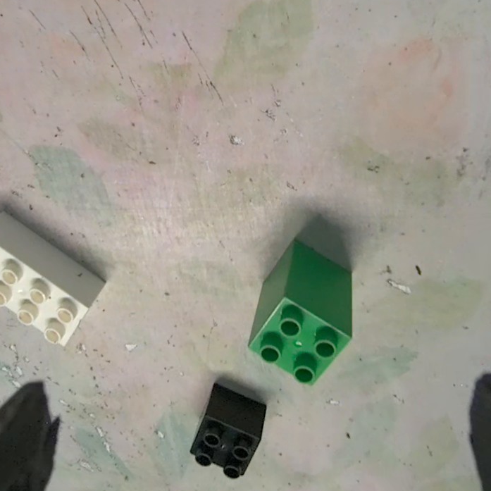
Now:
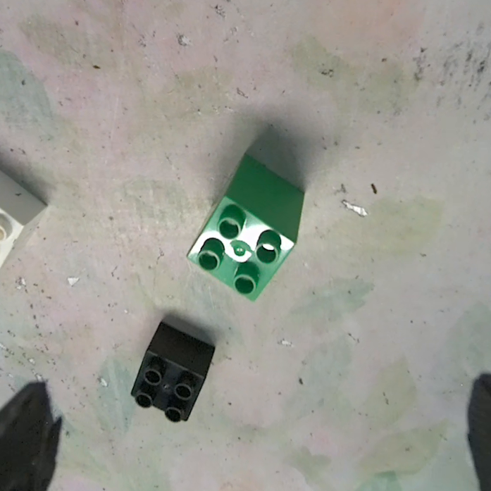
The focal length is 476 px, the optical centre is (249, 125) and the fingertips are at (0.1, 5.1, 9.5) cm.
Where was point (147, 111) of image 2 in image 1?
[201, 201]
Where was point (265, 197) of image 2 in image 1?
[318, 289]
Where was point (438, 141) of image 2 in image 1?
[480, 229]
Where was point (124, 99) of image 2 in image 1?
[178, 191]
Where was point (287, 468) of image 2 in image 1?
out of view
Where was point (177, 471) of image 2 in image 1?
out of view
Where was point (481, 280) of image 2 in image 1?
out of view
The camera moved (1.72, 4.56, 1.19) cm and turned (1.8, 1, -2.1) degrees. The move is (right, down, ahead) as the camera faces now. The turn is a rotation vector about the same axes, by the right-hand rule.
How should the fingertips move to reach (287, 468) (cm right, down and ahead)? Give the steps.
In image 1: out of view, so can't triangulate
Depth by eye ≈ 26.3 cm
Right of the camera ≈ 2.1 cm
Down from the camera ≈ 17.7 cm
Offset = (right, down, depth) − fingertips = (2.1, 17.7, 26.3) − (0.1, 5.1, 9.5) = (2.0, 12.6, 16.8) cm
Is that point where the fingertips would close? no
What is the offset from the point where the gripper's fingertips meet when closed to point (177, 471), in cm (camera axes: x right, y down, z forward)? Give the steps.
In image 1: out of view, so can't triangulate
Depth by eye ≈ 27.9 cm
Right of the camera ≈ -4.3 cm
Down from the camera ≈ 18.9 cm
Offset = (right, down, depth) − fingertips = (-4.3, 18.9, 27.9) − (0.1, 5.1, 9.5) = (-4.4, 13.8, 18.4) cm
Is that point where the fingertips would close? no
